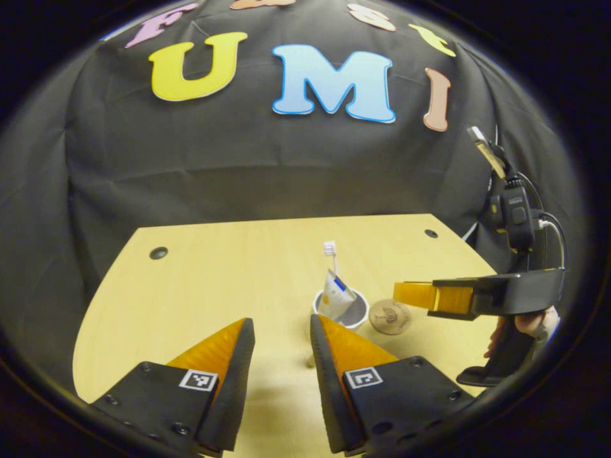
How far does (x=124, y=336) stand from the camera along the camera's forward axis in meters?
0.220

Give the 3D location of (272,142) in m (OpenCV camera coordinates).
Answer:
(-0.095, -0.305, 0.571)

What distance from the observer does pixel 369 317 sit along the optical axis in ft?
1.200

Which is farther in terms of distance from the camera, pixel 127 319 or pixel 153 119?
pixel 153 119

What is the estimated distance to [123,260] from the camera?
40.7cm

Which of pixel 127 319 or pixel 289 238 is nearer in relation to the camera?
pixel 127 319

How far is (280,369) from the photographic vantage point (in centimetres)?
25.2

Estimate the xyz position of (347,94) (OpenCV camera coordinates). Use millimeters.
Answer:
(154, -492, 516)

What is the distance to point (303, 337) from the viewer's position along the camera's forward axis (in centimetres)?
31.4

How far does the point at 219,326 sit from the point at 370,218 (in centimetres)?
66.9

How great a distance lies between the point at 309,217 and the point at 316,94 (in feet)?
1.588

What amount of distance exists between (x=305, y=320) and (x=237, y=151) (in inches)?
21.94

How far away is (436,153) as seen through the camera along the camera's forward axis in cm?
65.4

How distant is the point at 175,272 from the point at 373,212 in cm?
69.8

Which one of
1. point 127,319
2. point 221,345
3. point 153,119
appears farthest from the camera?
point 153,119

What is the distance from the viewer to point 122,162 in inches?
18.63

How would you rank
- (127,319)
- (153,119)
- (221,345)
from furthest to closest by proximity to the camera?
(153,119) → (127,319) → (221,345)

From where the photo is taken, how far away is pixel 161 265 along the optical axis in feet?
1.390

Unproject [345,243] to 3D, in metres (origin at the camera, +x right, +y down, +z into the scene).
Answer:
(0.122, 0.048, 0.600)

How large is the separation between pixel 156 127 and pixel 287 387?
83.9 centimetres

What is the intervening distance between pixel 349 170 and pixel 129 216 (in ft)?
2.792

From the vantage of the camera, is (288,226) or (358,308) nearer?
(358,308)

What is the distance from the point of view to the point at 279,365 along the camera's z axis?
25.8cm
